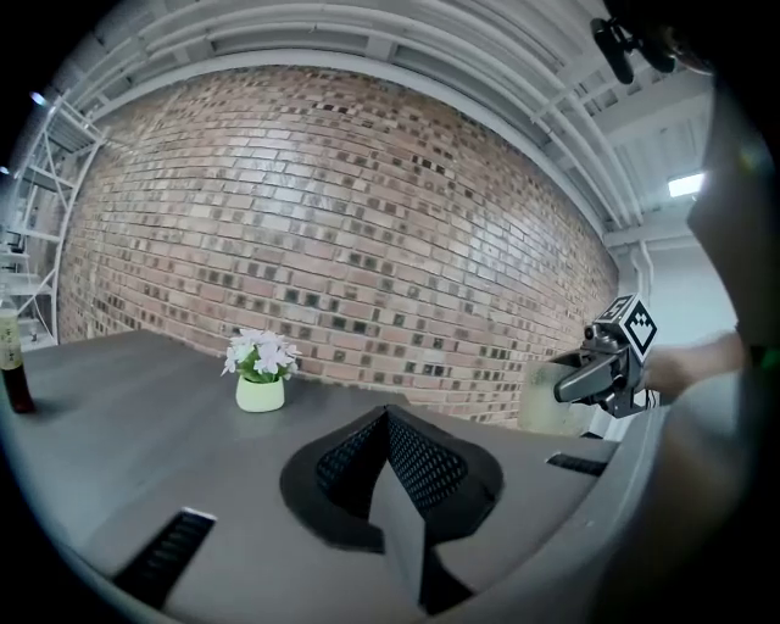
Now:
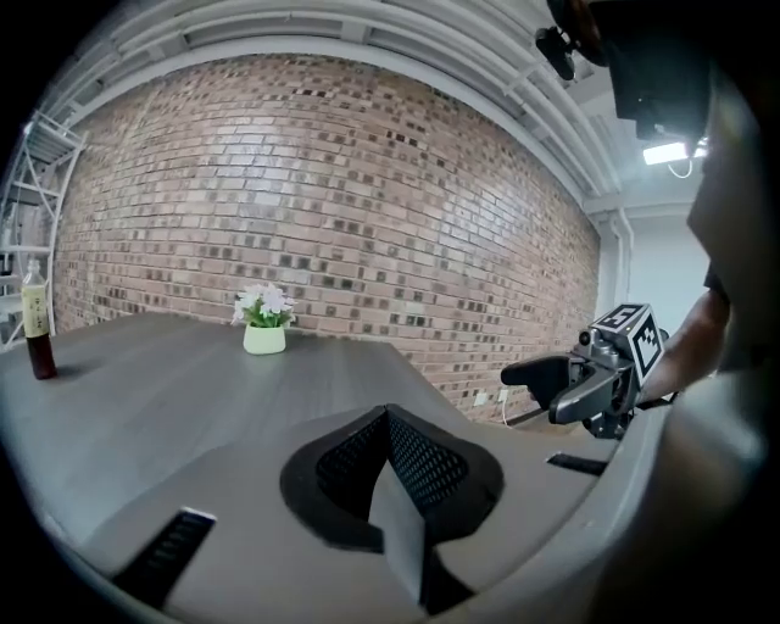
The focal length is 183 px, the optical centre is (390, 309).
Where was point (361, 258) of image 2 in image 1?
[377, 299]
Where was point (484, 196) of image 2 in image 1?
[512, 232]
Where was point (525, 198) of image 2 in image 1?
[552, 233]
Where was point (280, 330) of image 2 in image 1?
[279, 384]
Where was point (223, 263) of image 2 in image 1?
[223, 291]
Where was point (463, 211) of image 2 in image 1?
[491, 248]
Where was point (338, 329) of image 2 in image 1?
[346, 376]
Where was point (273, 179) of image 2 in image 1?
[284, 201]
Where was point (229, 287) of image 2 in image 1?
[228, 318]
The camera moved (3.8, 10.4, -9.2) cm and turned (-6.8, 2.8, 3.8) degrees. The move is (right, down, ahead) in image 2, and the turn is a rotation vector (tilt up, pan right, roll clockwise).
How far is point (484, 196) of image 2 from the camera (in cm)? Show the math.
In image 1: (512, 232)
Lens distortion: too large to triangulate
Depth by eye ≈ 92.4 cm
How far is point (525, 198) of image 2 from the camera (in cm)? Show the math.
In image 1: (552, 233)
Lens distortion: too large to triangulate
Depth by eye ≈ 104.2 cm
